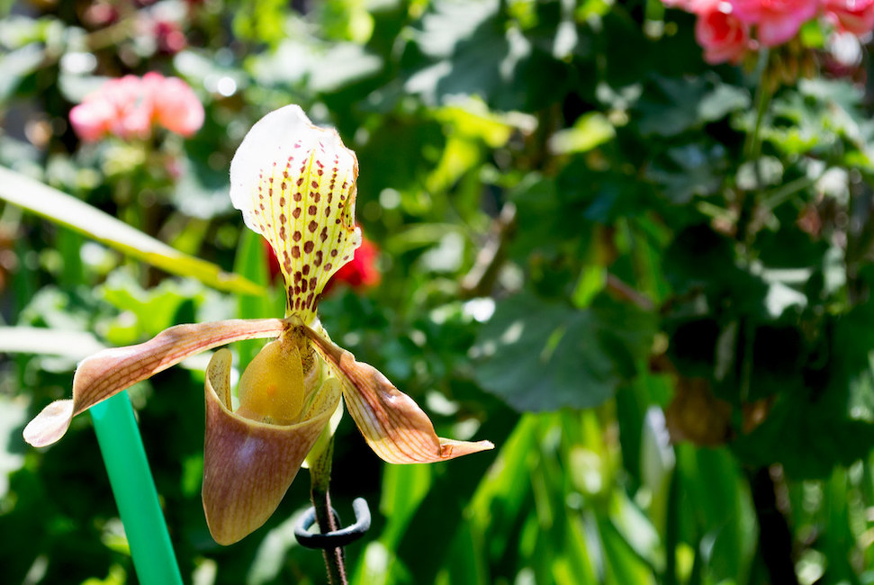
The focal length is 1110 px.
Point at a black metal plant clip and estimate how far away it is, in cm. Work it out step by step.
Pixel: (334, 535)
Endpoints: (295, 537), (369, 518)
Apparent size = √((369 - 295)² + (537 - 518)²) = 76 px
Physical size ≈ 1.7 cm
Depth = focal length · physical size / apparent size = 1110 · 1.7 / 76 = 24.8 cm
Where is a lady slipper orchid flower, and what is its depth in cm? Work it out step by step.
Pixel: (298, 354)
Endpoints: (229, 541), (316, 127)
Apparent size = √((316 - 229)² + (541 - 127)²) = 423 px
Physical size ≈ 9.5 cm
Depth = focal length · physical size / apparent size = 1110 · 9.5 / 423 = 24.9 cm
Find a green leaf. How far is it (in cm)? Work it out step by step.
Pixel: (560, 351)
Endpoints: (477, 365), (650, 338)
Apparent size = √((650 - 477)² + (365 - 338)²) = 175 px
Physical size ≈ 6.9 cm
Depth = focal length · physical size / apparent size = 1110 · 6.9 / 175 = 43.8 cm
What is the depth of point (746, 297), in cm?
39.7
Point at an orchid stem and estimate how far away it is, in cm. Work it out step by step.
Pixel: (326, 513)
Endpoints: (331, 437), (337, 583)
Apparent size = √((337 - 331)² + (583 - 437)²) = 146 px
Physical size ≈ 3.4 cm
Depth = focal length · physical size / apparent size = 1110 · 3.4 / 146 = 25.8 cm
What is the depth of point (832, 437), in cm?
40.0
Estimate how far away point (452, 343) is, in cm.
48.1
